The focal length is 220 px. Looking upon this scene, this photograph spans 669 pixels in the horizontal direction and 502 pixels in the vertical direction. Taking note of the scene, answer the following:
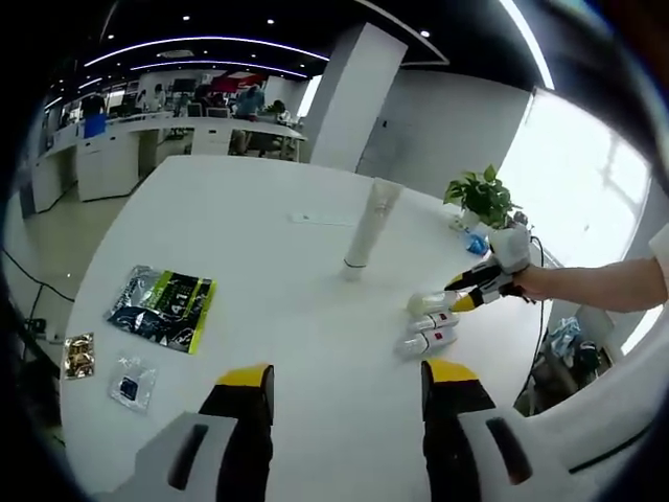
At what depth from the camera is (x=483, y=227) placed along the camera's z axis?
2.514 feet

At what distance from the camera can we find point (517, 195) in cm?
171.8

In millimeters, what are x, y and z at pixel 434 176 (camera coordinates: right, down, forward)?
(1173, -1160, 2559)

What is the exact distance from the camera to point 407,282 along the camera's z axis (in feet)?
1.473

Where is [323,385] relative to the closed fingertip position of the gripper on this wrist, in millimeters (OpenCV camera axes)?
(-21, 86, 101)

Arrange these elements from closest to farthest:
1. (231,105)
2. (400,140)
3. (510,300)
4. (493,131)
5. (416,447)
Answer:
(416,447) < (510,300) < (493,131) < (400,140) < (231,105)

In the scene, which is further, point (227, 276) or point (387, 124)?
point (387, 124)

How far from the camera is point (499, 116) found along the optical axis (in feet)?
5.436

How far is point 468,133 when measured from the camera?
2.041 metres

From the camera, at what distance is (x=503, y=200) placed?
2.617ft

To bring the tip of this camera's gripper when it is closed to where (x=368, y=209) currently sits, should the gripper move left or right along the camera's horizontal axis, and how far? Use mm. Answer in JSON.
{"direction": "right", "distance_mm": 38}

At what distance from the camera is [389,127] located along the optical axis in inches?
120.14

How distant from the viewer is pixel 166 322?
201 millimetres

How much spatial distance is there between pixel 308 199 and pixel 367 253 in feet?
1.143

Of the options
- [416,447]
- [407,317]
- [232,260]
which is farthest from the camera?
[407,317]

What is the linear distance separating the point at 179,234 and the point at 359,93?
2751 millimetres

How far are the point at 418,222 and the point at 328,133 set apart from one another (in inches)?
85.46

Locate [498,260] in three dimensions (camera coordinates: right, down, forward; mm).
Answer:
(277, -8, 330)

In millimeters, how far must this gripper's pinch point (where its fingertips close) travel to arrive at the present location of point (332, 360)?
149

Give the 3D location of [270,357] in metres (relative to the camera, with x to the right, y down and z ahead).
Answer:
(-0.086, 0.106, 0.230)

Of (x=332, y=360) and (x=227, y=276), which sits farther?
(x=227, y=276)

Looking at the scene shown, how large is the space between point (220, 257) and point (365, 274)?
0.266 meters

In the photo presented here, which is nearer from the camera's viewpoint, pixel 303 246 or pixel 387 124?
pixel 303 246

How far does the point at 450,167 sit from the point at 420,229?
2194 millimetres

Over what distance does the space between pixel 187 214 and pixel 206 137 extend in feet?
6.299

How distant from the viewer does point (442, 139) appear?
2.359 meters

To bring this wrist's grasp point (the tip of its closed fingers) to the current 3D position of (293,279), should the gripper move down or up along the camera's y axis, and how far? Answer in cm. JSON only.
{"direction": "up", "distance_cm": 2.7}
